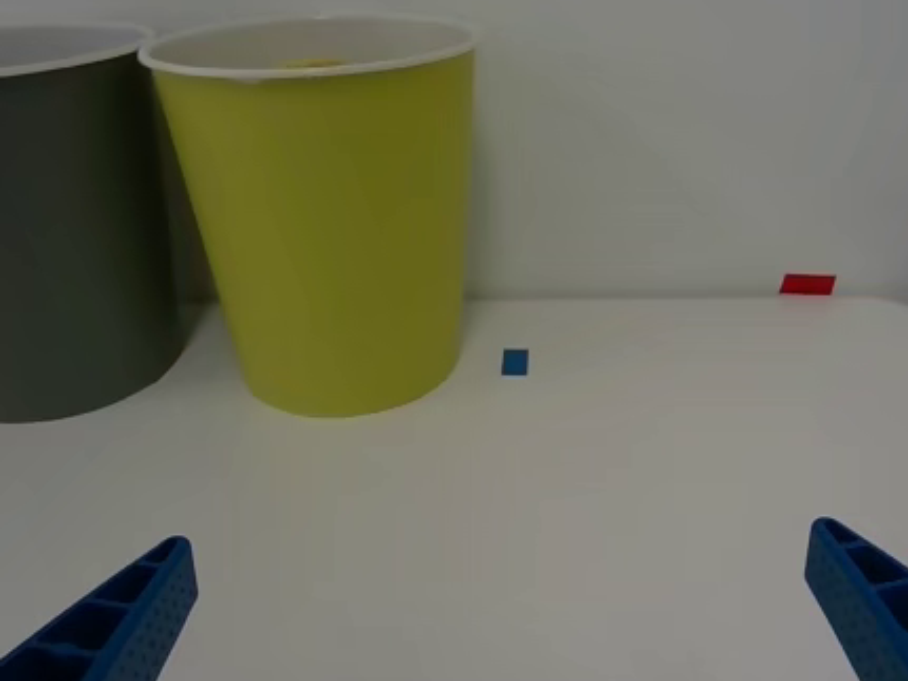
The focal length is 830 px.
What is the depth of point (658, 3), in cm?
59.8
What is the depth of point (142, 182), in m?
0.535
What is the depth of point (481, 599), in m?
0.409
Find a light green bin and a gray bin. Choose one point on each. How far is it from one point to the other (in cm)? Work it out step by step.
Light green bin: pixel (338, 216), depth ≈ 47.4 cm
Gray bin: pixel (76, 230), depth ≈ 50.1 cm
Offset in the image plane ≈ 16.5 cm
Depth offset = 50.1 - 47.4 = 2.7 cm
Total distance = sqrt(offset in the image plane^2 + depth offset^2) = sqrt(16.5^2 + 2.7^2) = 16.7 cm
